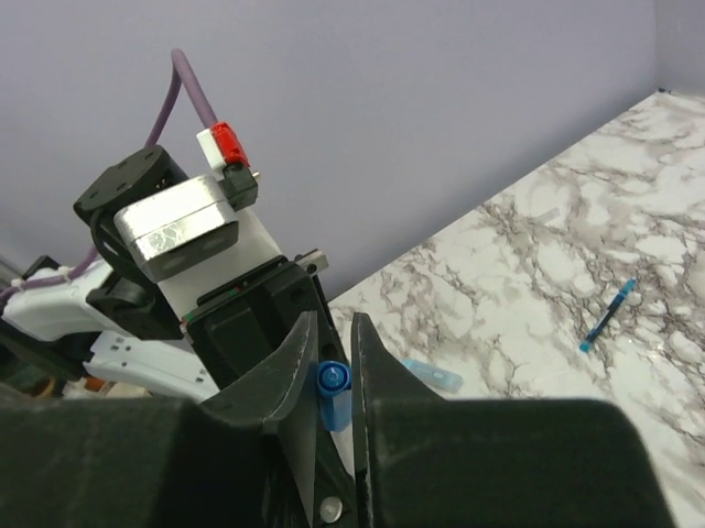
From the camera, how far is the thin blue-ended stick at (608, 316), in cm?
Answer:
~51.4 centimeters
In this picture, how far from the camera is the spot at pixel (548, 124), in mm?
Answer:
~749 millimeters
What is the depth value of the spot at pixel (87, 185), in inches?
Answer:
~23.1 inches
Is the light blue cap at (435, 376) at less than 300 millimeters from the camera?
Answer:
no
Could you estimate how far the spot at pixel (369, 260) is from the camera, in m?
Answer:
~0.799 meters
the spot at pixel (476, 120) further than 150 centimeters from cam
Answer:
no
